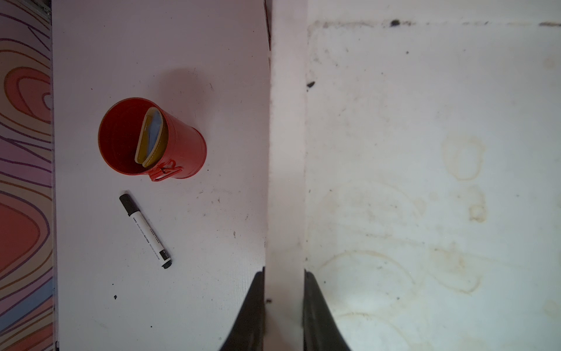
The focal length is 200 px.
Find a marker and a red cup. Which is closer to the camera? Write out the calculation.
Marker: pixel (133, 211), depth ~ 35.2 cm
Red cup: pixel (182, 161), depth ~ 28.9 cm
Compare the depths: 28.9 < 35.2
Closer to the camera: red cup
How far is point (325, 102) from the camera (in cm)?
10.7
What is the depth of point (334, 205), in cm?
10.4
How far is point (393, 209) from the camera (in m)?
0.104
